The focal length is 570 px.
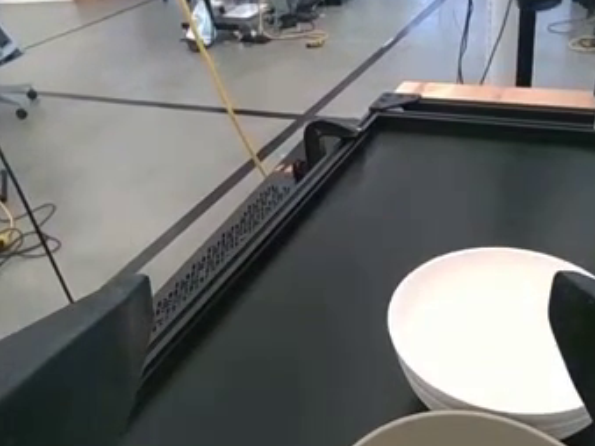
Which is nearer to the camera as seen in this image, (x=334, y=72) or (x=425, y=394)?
(x=425, y=394)

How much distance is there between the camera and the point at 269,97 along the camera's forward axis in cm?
350.0

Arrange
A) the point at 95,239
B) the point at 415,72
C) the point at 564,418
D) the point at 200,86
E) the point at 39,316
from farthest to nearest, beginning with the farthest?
the point at 200,86
the point at 415,72
the point at 95,239
the point at 39,316
the point at 564,418

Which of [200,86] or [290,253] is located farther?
[200,86]

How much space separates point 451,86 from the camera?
0.902 meters

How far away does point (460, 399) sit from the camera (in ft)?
1.049

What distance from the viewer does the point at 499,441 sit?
1.014 feet

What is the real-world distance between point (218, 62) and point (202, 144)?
1.439m

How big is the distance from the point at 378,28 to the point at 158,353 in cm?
425.8

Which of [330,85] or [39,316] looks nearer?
[39,316]

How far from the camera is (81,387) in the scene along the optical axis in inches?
3.16

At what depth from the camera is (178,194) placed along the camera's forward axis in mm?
2622

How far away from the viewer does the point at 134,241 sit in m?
2.343

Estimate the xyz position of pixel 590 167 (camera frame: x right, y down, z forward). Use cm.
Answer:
(33.9, -6.4, 64.8)

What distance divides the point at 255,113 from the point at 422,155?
2675 millimetres

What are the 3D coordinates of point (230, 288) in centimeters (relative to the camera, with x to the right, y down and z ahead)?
(-6.4, 6.3, 55.2)

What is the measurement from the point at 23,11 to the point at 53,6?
32.4 centimetres

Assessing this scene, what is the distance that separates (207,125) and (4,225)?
3.928ft

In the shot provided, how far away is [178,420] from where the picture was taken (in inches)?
17.33

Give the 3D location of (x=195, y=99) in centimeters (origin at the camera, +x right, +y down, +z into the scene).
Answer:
(-65.3, -79.7, 362.8)

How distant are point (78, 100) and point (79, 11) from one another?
2.821 metres

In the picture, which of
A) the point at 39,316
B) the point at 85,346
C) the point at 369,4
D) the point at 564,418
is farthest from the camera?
the point at 369,4

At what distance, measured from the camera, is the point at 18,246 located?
7.987ft
